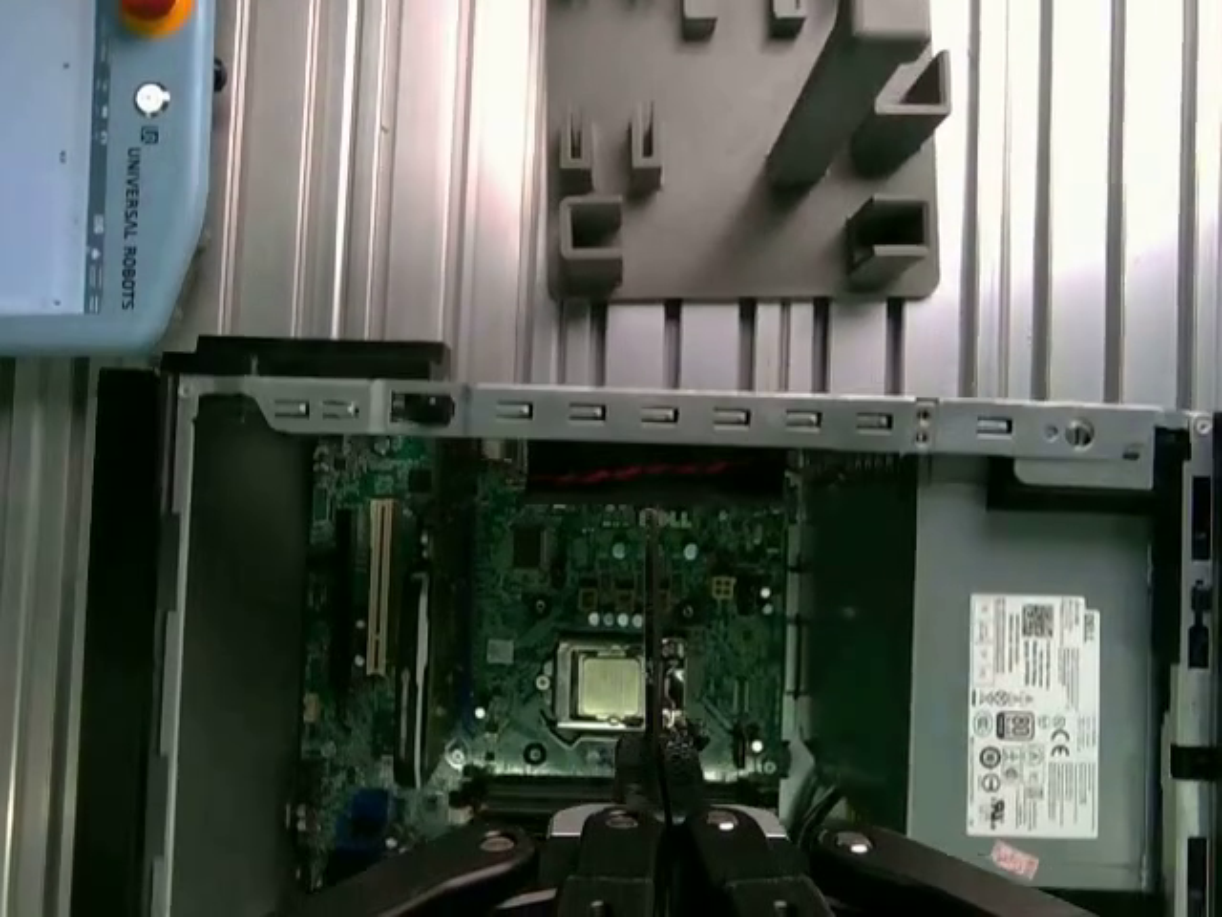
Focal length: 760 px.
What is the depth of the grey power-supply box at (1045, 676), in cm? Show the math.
Actual size: about 7.8 cm
Endpoints: (910, 672), (1151, 680)
Size in the image = sqrt((1151 - 910)^2 + (680 - 672)^2) = 241 px
Depth = focal length * actual size / size in the image = 760 * 7.8 / 241 = 24.6 cm
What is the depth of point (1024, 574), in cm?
24.4
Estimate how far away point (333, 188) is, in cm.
40.5
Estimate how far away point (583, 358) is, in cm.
40.2
